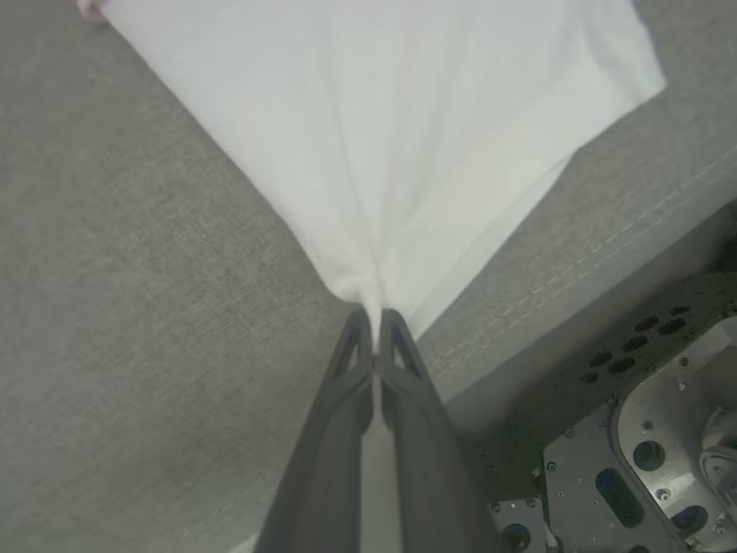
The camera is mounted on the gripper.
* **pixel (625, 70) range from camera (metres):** 0.109
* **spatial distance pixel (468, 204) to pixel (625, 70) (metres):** 0.064
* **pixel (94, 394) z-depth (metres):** 0.115
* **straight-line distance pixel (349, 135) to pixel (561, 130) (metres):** 0.063
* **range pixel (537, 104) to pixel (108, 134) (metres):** 0.125
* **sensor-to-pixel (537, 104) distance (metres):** 0.109
